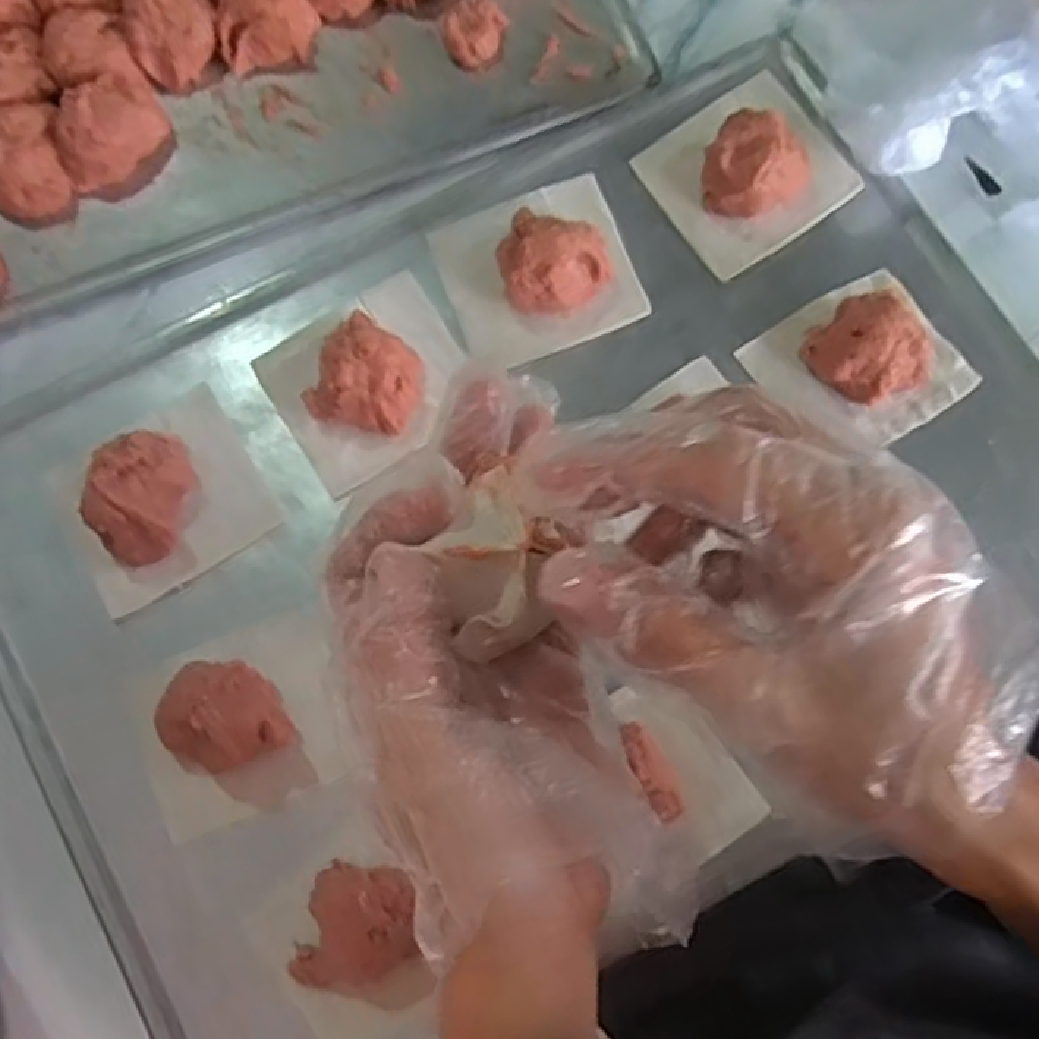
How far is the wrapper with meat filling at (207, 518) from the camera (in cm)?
38.9
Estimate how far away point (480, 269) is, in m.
0.392
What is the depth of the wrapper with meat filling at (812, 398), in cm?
39.5
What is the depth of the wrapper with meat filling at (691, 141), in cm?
41.9
